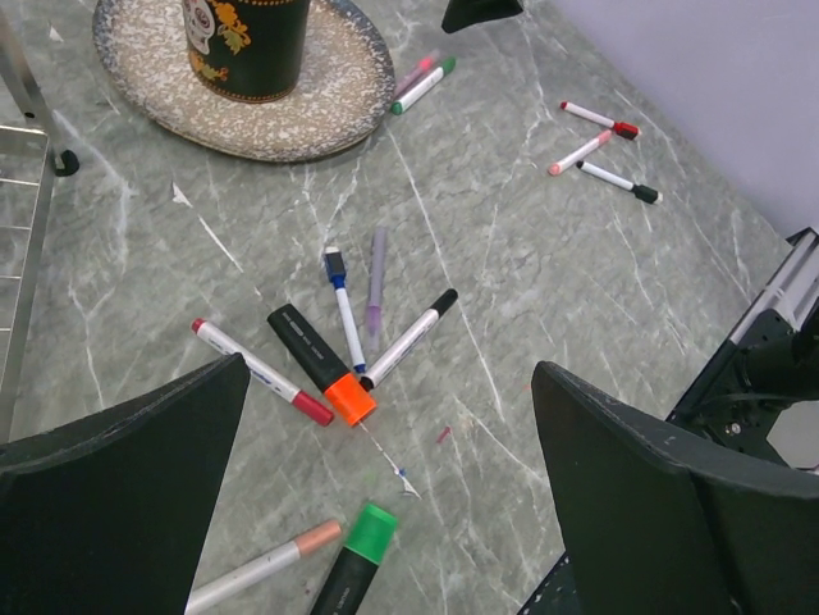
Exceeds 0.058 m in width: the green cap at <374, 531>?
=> nope
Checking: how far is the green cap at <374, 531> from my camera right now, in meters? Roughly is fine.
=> Roughly 0.34 m from the viewpoint.
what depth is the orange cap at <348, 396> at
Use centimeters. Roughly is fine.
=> I'd say 37 cm.
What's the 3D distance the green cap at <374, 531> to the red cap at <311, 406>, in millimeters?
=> Approximately 96 mm.
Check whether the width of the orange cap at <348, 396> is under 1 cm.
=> nope
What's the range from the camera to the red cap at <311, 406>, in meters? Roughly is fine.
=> Roughly 0.37 m.
